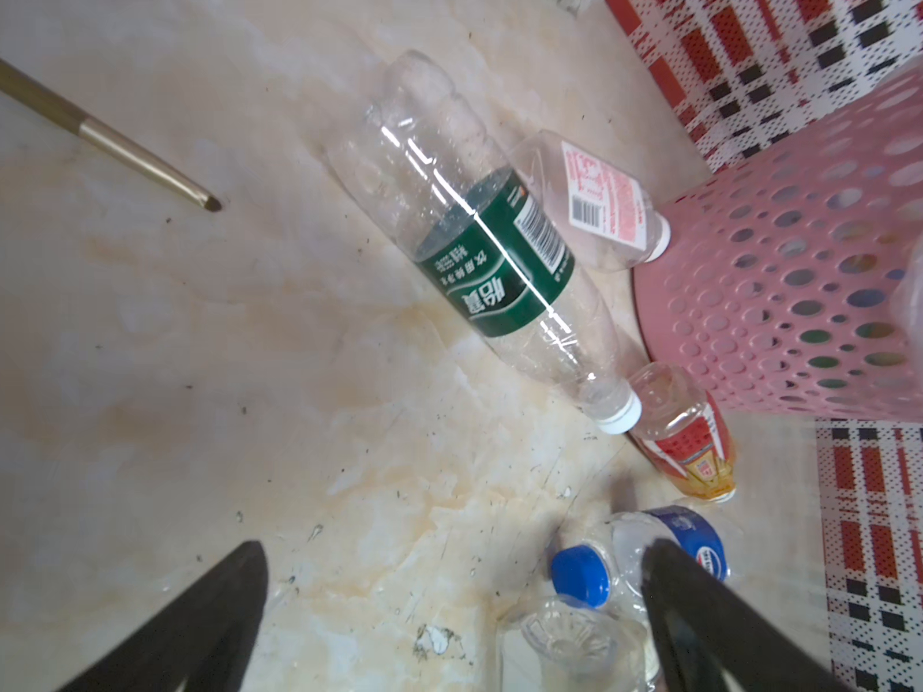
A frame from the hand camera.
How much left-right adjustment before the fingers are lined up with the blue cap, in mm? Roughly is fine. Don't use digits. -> Right: seventy-two millimetres
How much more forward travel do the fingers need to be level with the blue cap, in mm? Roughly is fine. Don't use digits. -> Seventy-six millimetres
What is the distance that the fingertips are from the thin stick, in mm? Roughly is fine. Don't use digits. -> One hundred eighty-one millimetres
